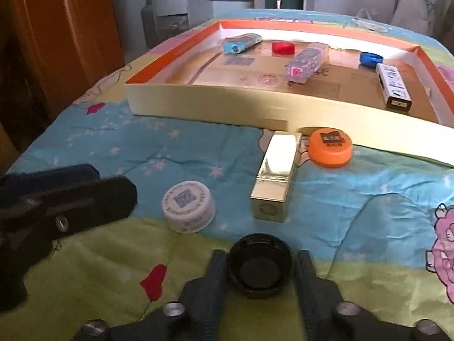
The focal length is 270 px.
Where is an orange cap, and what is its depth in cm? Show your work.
Pixel: (330, 147)
Endpoints: (307, 147), (352, 148)
Span in the image = sqrt((352 - 307)^2 + (148 - 147)^2) = 45 px
Real span ≈ 3.0 cm
Distance from the camera = focal length * real span / span in the image = 270 * 3.0 / 45 = 18.0 cm
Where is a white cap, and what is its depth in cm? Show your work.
Pixel: (189, 206)
Endpoints: (163, 217), (212, 197)
Span in the image = sqrt((212 - 163)^2 + (217 - 197)^2) = 53 px
Real span ≈ 2.9 cm
Distance from the camera = focal length * real span / span in the image = 270 * 2.9 / 53 = 14.8 cm
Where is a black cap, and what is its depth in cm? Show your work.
Pixel: (260, 270)
Endpoints: (260, 233), (260, 299)
Span in the image = 299 - 233 = 66 px
Real span ≈ 3.1 cm
Distance from the camera = focal length * real span / span in the image = 270 * 3.1 / 66 = 12.7 cm
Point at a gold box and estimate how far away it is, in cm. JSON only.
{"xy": [275, 178], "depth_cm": 14.7}
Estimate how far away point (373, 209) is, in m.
0.149
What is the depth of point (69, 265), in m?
0.125
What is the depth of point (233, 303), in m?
0.116
